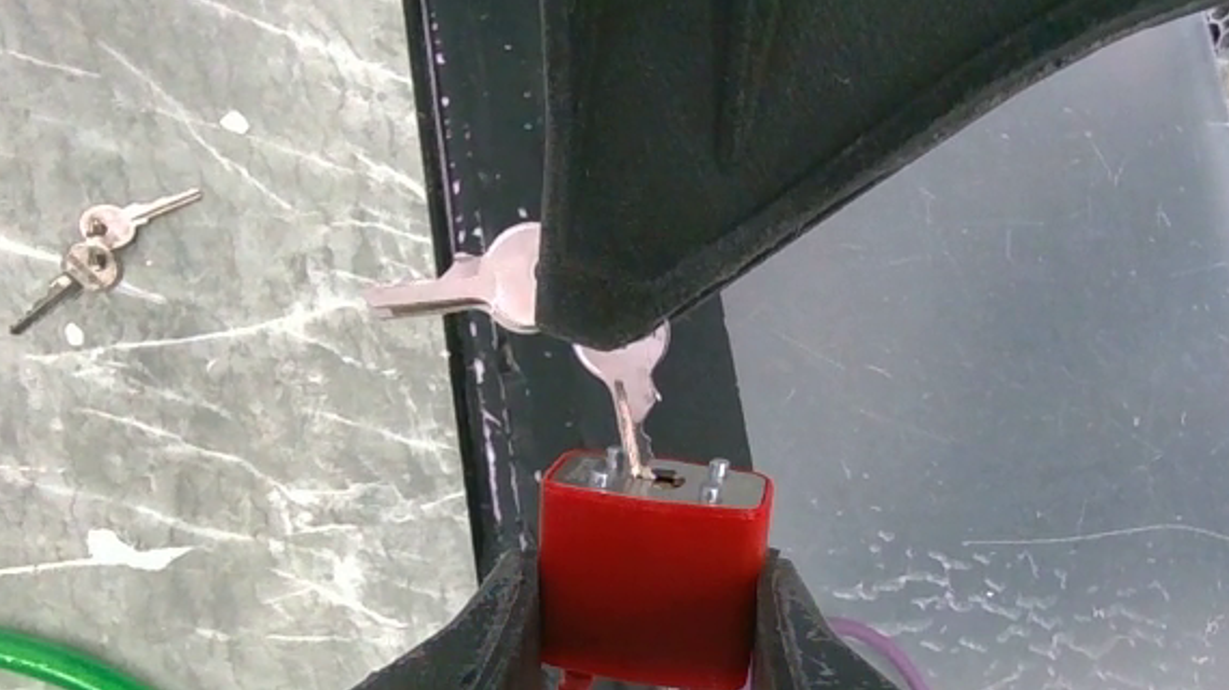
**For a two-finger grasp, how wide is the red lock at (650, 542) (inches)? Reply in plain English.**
Approximately 1.2in.

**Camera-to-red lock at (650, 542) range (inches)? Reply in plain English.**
The red lock at (650, 542) sits about 5.1in away.

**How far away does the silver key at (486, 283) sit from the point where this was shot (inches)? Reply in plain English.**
Roughly 5.6in.

